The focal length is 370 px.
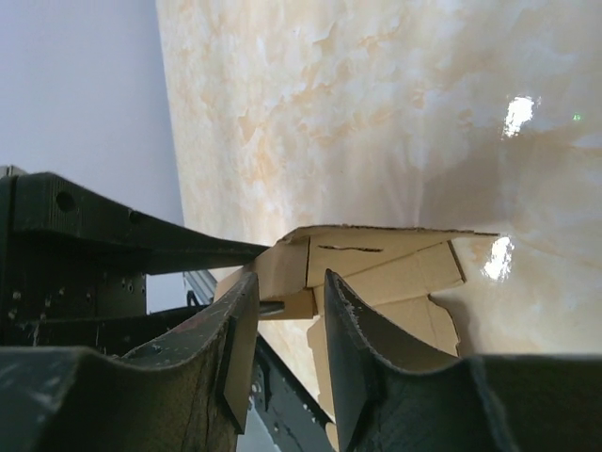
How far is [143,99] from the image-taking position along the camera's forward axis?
0.63 meters

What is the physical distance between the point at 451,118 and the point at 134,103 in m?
0.60

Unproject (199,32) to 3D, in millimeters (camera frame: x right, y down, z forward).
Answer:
(-116, -226, 421)

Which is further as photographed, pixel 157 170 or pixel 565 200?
pixel 157 170

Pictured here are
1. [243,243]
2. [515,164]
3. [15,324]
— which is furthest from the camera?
[243,243]

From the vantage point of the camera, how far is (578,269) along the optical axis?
0.13 meters

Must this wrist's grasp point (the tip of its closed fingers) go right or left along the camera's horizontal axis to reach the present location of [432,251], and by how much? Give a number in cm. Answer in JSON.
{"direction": "right", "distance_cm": 7.1}

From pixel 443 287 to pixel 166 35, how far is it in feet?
1.81

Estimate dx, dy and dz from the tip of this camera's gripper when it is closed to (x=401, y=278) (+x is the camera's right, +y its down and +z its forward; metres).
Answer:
(0.061, 0.008, 0.060)

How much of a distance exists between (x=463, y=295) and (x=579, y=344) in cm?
5.0

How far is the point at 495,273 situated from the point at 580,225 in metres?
0.04

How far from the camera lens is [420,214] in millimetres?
193

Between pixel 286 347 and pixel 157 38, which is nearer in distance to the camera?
pixel 286 347

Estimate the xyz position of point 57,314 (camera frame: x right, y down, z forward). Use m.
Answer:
(-0.092, 0.032, 0.138)

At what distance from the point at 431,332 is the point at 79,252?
0.17m

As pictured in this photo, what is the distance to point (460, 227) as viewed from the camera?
0.17 meters

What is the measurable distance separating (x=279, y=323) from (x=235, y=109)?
0.23 meters

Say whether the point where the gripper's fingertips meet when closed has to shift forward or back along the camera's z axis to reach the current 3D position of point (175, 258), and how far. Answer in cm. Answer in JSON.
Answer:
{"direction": "forward", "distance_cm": 2.7}

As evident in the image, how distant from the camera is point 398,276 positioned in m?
0.21

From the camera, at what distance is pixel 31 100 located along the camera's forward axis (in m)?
0.56

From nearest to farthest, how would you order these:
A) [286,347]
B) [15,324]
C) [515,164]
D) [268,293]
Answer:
1. [15,324]
2. [515,164]
3. [268,293]
4. [286,347]

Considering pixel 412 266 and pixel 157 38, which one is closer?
pixel 412 266

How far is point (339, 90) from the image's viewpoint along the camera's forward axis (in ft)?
0.75

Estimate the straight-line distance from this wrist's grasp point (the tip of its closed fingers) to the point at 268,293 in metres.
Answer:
0.02

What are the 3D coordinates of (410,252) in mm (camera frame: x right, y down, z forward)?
(59, 13, 199)

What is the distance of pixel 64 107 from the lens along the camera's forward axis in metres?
0.58

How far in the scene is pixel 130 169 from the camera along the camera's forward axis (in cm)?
65.9
